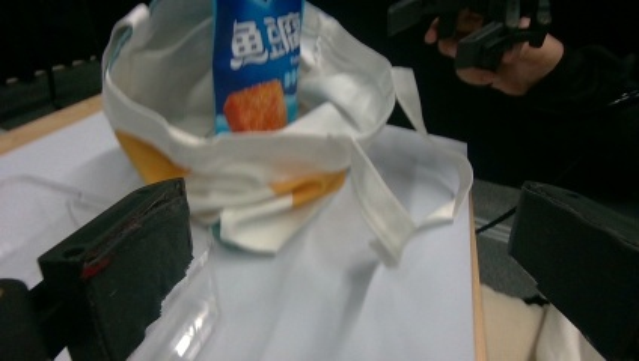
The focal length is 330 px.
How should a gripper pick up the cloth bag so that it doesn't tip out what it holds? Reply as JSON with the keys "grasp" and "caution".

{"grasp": "close on the strap or handles and lift straight up slowly", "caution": "keep the opening facing upward, since the soft fabric can sag and spill its contents"}

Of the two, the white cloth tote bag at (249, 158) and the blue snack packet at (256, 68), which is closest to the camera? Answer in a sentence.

The white cloth tote bag is in front.

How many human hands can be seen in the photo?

Just one

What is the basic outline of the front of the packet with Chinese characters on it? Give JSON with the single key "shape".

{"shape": "rectangular"}

